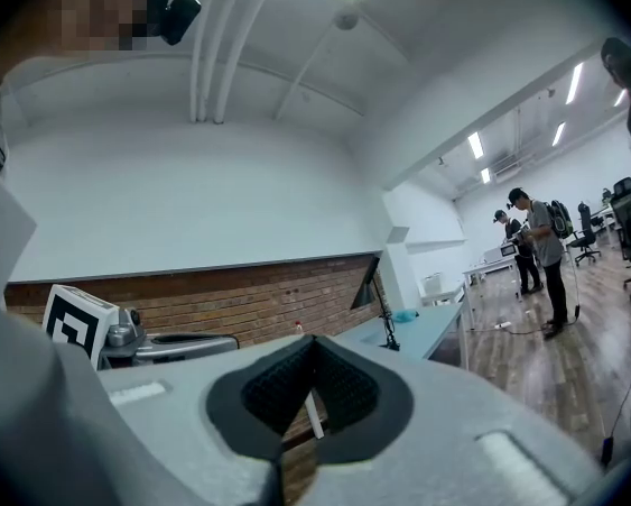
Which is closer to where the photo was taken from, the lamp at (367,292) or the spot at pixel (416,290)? The lamp at (367,292)
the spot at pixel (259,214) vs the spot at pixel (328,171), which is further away The spot at pixel (328,171)
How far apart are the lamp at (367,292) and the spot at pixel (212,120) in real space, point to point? 6.2 feet
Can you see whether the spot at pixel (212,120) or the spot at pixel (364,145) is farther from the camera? The spot at pixel (364,145)
